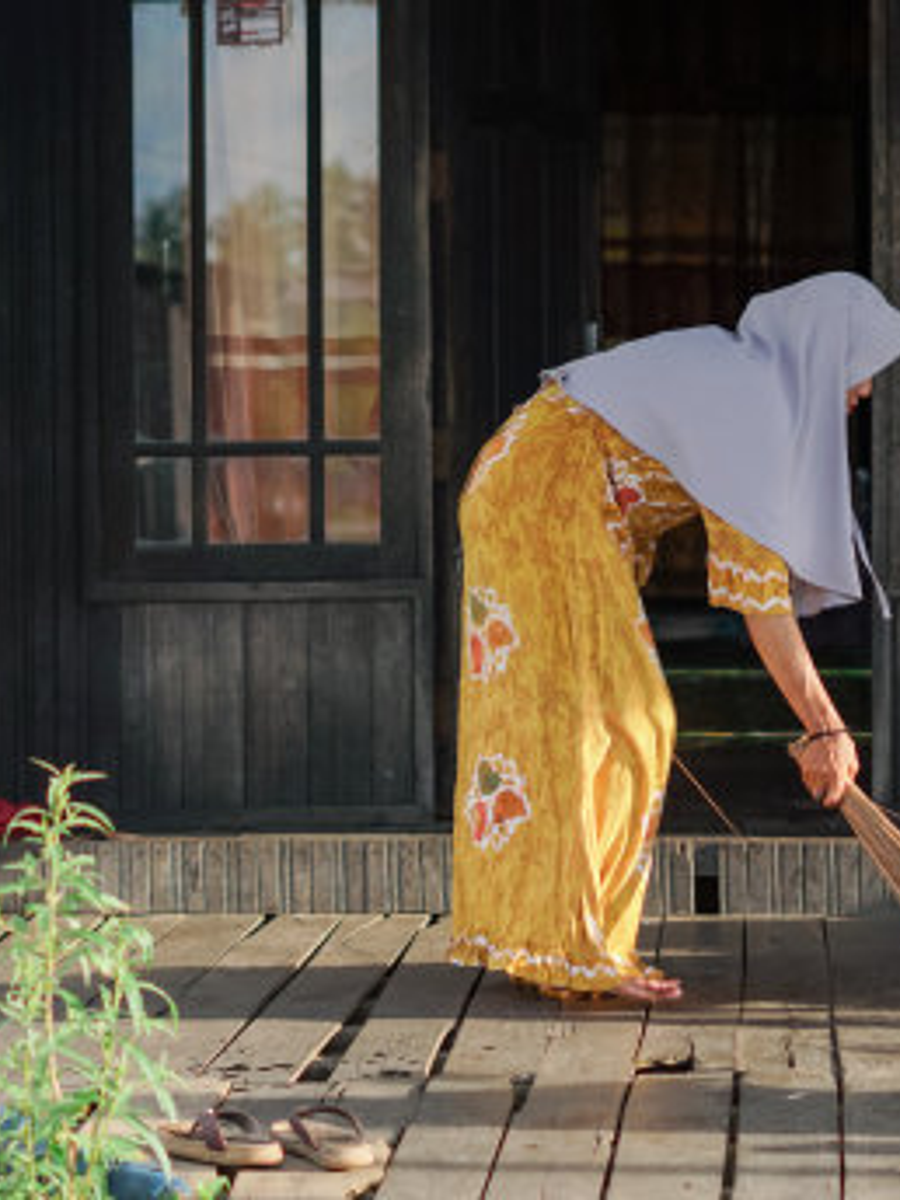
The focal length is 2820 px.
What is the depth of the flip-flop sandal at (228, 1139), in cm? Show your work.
Opposite edges: (160, 1139), (280, 1140)
Physical span ≈ 17.1 cm
Apparent span = √((280 - 160)² + (1140 - 1139)²) = 120 px
Depth = focal length · physical span / apparent span = 2820 · 17.1 / 120 = 401.9 cm
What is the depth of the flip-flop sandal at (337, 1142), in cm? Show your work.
Opposite edges: (283, 1118), (384, 1164)
Physical span ≈ 15.7 cm
Apparent span = √((384 - 283)² + (1164 - 1118)²) = 111 px
Depth = focal length · physical span / apparent span = 2820 · 15.7 / 111 = 398.9 cm
